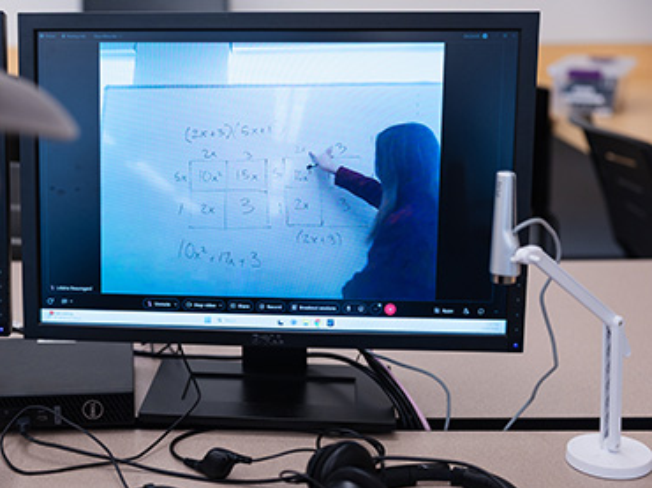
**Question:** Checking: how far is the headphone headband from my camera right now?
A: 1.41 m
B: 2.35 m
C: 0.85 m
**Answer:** A

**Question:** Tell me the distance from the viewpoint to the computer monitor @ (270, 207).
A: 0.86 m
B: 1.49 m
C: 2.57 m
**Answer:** B

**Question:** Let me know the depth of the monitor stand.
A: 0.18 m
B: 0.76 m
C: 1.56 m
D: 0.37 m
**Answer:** C

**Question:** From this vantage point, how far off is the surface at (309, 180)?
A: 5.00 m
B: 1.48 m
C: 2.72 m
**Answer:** B

